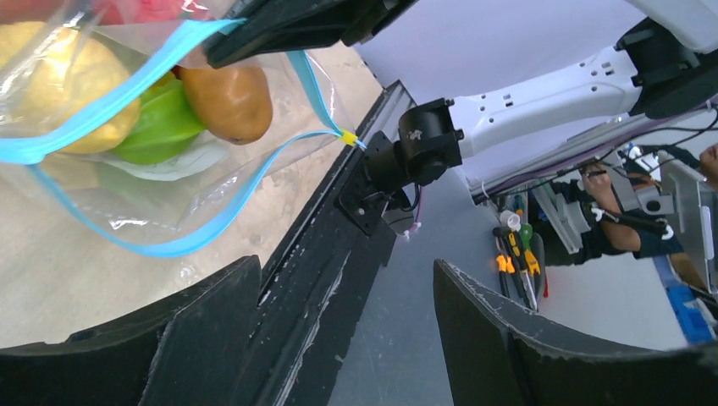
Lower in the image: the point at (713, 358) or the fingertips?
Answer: the point at (713, 358)
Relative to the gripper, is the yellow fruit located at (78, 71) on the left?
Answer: yes
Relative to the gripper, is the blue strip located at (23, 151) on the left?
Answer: yes
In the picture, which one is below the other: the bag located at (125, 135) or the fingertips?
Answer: the fingertips
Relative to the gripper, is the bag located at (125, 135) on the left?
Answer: yes
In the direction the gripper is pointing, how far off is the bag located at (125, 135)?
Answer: 4.6 in
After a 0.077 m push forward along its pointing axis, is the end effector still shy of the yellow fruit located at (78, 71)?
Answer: yes
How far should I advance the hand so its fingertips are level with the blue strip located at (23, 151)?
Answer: 0.7 in
